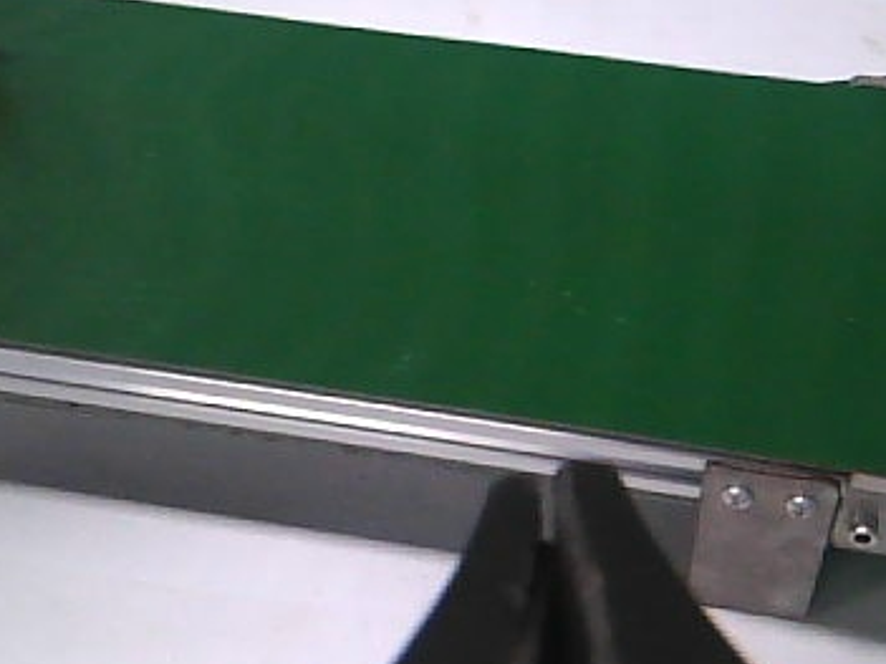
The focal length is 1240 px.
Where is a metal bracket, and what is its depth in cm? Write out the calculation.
Position in the image: (766, 521)
Edges: (697, 531), (825, 550)
Size in pixels = sqrt((825 - 697)^2 + (550 - 531)^2) = 129 px
Physical size: about 3.3 cm
Depth = focal length * physical size / size in pixels = 1240 * 3.3 / 129 = 31.7 cm
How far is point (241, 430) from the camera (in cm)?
32.9
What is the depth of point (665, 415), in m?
0.32
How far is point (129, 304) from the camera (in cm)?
33.8
